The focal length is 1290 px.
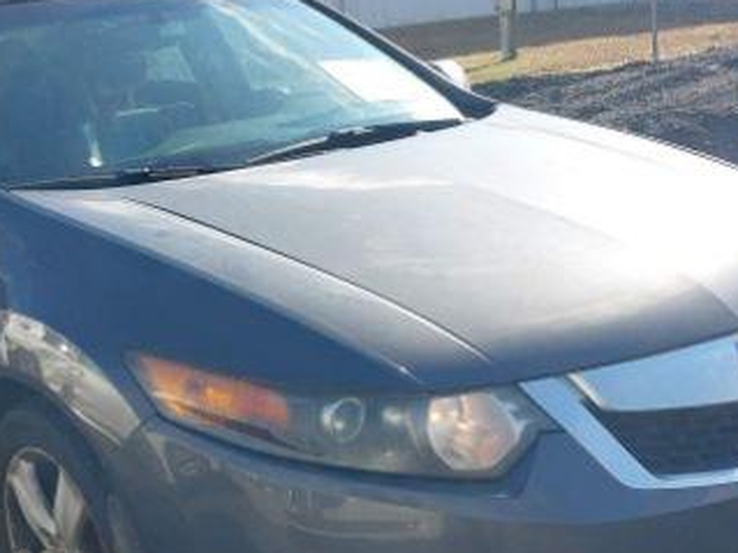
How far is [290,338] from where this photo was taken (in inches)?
93.6

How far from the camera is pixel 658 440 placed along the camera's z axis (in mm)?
2380

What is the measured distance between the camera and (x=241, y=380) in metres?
2.36

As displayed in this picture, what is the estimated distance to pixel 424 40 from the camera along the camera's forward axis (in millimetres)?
23736

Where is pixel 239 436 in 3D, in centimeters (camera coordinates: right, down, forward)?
(-24, 29, 235)

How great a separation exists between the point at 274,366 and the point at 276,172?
40.3 inches

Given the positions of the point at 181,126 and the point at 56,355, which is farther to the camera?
the point at 181,126

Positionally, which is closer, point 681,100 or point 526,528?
point 526,528

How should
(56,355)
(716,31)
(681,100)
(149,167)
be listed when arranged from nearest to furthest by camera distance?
(56,355) < (149,167) < (681,100) < (716,31)

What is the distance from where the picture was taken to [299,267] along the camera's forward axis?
261 cm

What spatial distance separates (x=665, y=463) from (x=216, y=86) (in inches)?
75.8

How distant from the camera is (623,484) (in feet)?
7.52

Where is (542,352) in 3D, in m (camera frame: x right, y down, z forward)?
(0.31, 0.14, 2.37)

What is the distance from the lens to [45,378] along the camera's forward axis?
2.70 meters

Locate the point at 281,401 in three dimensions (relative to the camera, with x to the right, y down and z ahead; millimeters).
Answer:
(-160, 227, 2335)

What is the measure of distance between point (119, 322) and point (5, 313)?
0.40 m

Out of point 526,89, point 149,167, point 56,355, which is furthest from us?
point 526,89

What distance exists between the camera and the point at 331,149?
3.53 meters

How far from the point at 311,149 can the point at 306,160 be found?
0.37ft

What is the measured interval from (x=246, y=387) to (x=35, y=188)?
1.04 m

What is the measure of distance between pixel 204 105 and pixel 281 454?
1.62 m

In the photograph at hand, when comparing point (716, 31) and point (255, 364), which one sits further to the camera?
point (716, 31)

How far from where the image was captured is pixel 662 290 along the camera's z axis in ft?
8.49
